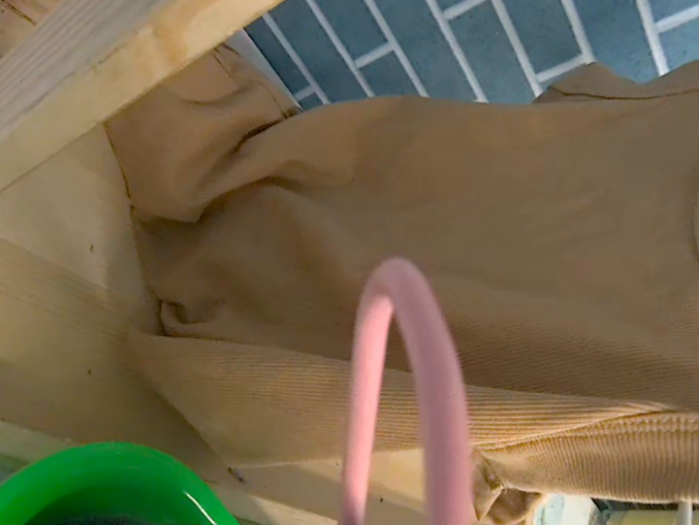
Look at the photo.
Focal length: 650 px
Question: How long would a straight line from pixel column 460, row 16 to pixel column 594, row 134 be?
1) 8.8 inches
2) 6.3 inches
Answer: 2

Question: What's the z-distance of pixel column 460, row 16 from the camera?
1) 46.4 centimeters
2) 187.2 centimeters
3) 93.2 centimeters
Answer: 1

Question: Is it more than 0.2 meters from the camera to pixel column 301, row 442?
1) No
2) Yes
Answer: 2

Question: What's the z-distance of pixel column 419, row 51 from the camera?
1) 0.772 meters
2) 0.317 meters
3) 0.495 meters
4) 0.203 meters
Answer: 3

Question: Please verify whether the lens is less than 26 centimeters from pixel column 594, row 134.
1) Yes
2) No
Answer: 2

